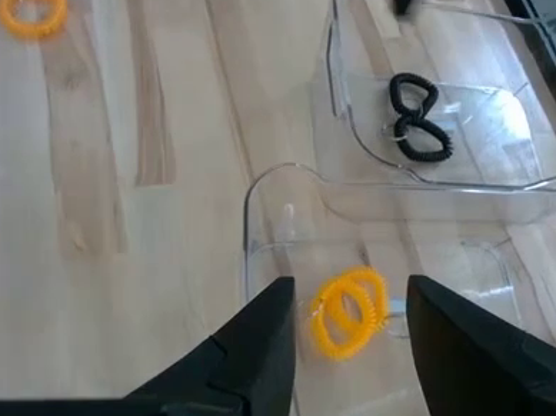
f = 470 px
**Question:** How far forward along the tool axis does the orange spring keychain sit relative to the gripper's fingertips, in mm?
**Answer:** 200 mm

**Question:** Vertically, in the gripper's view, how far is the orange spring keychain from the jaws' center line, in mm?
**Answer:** 126 mm down

